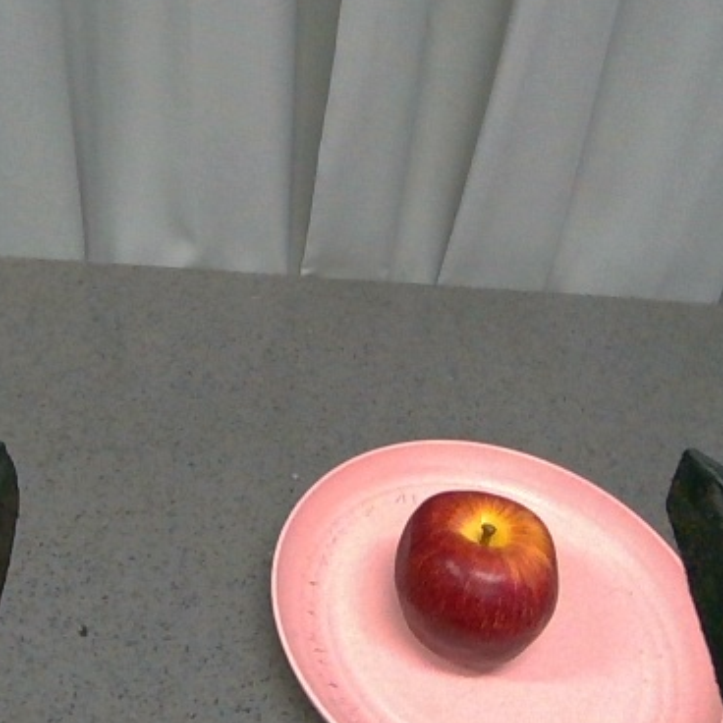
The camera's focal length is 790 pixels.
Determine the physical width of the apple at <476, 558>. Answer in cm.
7.4 centimeters.
